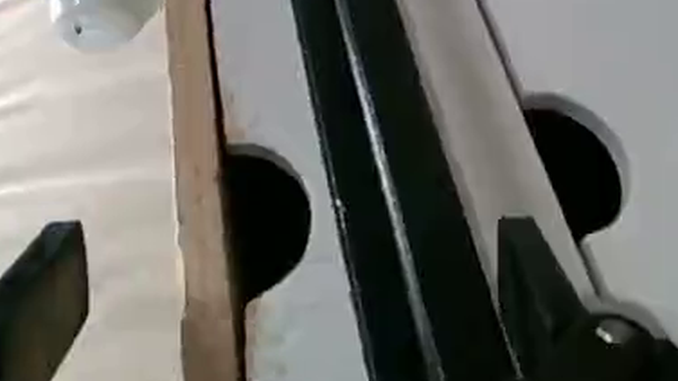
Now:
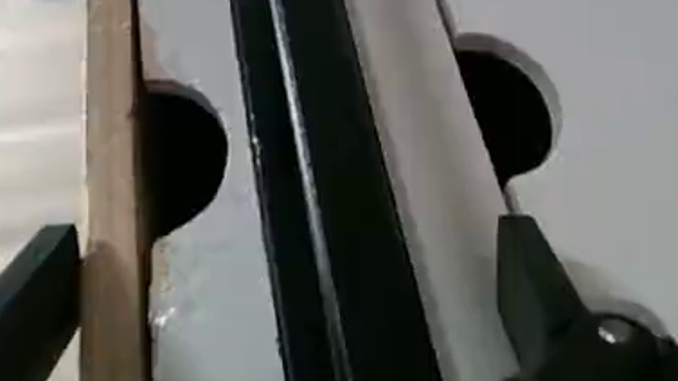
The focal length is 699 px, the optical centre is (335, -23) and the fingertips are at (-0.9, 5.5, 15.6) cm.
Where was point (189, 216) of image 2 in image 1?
[278, 278]
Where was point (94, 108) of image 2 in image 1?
[181, 171]
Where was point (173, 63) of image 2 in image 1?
[254, 128]
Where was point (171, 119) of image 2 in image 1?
[253, 181]
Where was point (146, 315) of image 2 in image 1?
[243, 376]
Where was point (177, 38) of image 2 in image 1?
[256, 103]
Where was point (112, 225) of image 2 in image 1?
[206, 285]
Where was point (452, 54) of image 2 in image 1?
[519, 112]
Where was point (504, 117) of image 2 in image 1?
[574, 174]
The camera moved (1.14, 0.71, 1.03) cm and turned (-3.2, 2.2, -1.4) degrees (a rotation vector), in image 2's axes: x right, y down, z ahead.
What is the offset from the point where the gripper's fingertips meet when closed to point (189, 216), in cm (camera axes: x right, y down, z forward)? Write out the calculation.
Same point in image 1: (278, 278)
Lens distortion: small
With the camera's turn undone = (278, 278) rotated by (3.2, -2.2, 1.4) degrees = (246, 232)
Disparity in x = 246 - 189 = 57 px
Pixels from centre = 246 - 335 = -89 px
Depth = (focal length * move right - pixels from centre * move ahead) / disparity = (699 * 1.14 - (-89) * 1.03) / 57 = (796.86 - (-91.67)) / 57 = 888.53 / 57 = 15.6 cm
Right of the camera = (x - centre x) * depth / focal length = (189 - 335) * 15.6 / 699 = -3.3 cm
Down from the camera = (y - centre y) * depth / focal length = (216 - (-23)) * 15.6 / 699 = 5.3 cm
Offset = (right, down, depth) - fingertips = (-3.3, 5.3, 15.6) - (-0.9, 5.5, 15.6) = (-2.4, -0.2, 0.0) cm
Between the fingers? maybe
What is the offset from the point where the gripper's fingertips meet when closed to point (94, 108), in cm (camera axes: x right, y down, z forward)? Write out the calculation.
Same point in image 1: (181, 171)
Lens distortion: small
With the camera's turn undone = (181, 171) rotated by (3.2, -2.2, 1.4) degrees = (151, 127)
Disparity in x = 151 - 94 = 57 px
Pixels from centre = 151 - 335 = -184 px
Depth = (focal length * move right - pixels from centre * move ahead) / disparity = (699 * 1.14 - (-184) * 1.03) / 57 = (796.86 - (-189.52)) / 57 = 986.38 / 57 = 17.3 cm
Right of the camera = (x - centre x) * depth / focal length = (94 - 335) * 17.3 / 699 = -6.0 cm
Down from the camera = (y - centre y) * depth / focal length = (108 - (-23)) * 17.3 / 699 = 3.2 cm
Offset = (right, down, depth) - fingertips = (-6.0, 3.2, 17.3) - (-0.9, 5.5, 15.6) = (-5.1, -2.3, 1.7) cm
Between the fingers? no
